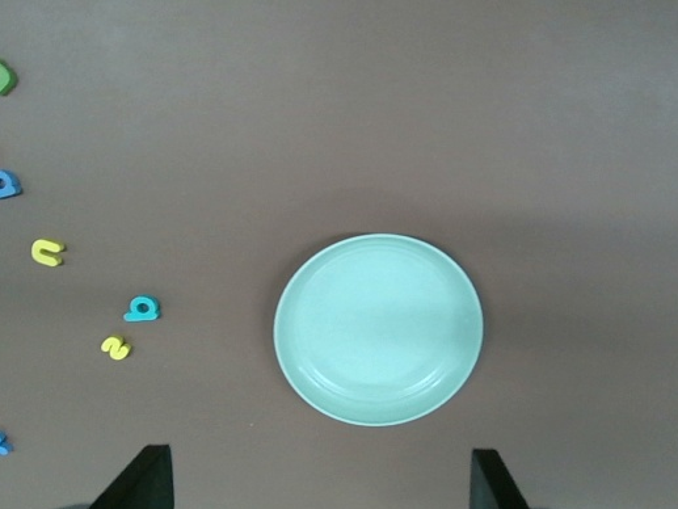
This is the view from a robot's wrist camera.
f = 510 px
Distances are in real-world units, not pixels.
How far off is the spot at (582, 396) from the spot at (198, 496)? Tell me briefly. About 434 mm apart.
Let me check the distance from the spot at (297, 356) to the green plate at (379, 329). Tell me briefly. It's about 86 mm.
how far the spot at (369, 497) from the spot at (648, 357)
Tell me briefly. The distance is about 335 mm.
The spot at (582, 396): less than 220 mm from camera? No.
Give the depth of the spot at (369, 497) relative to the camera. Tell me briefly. About 555 mm from the camera.
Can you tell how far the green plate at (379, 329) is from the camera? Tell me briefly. It's about 499 mm away.
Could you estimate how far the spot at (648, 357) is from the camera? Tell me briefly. 505 mm.
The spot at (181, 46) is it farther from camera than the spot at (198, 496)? No.
